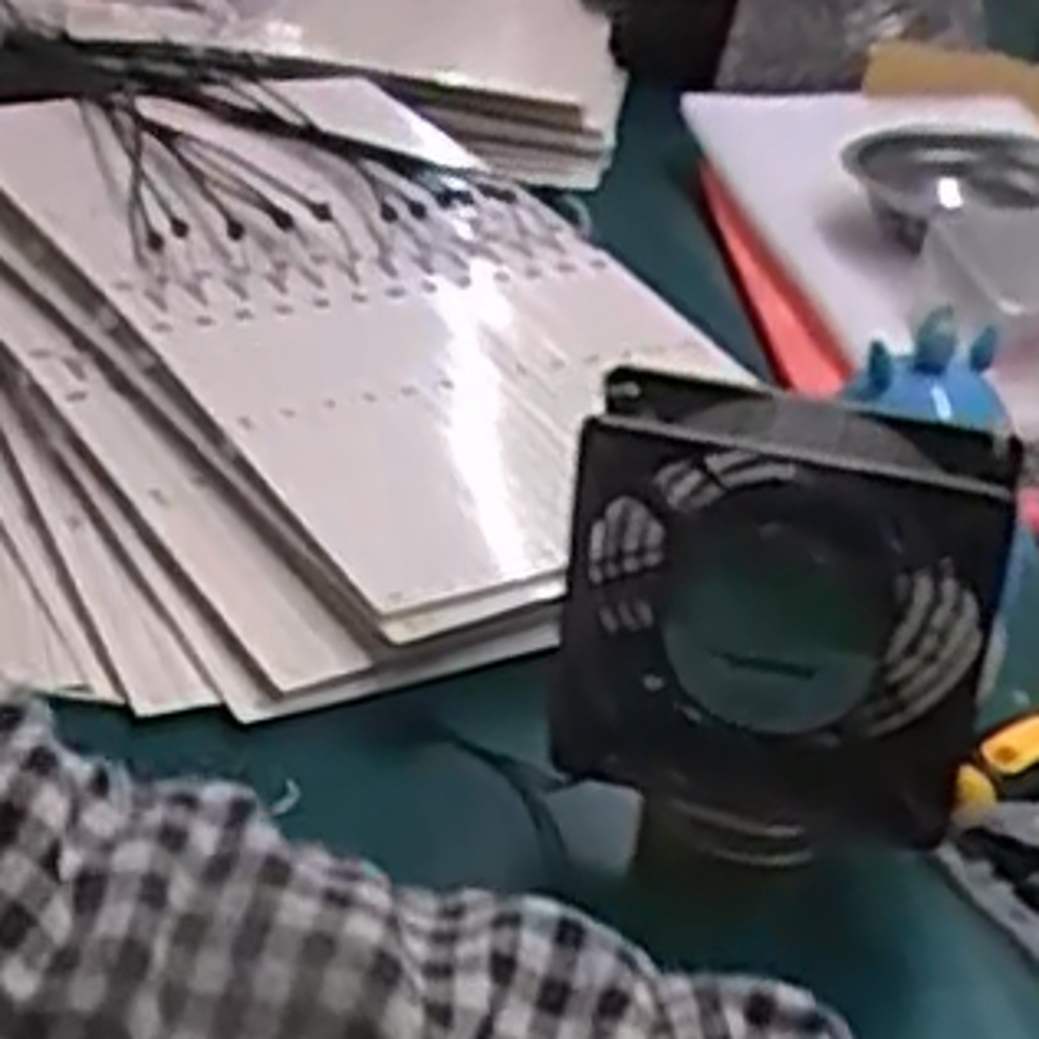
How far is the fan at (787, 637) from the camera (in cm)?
56.6
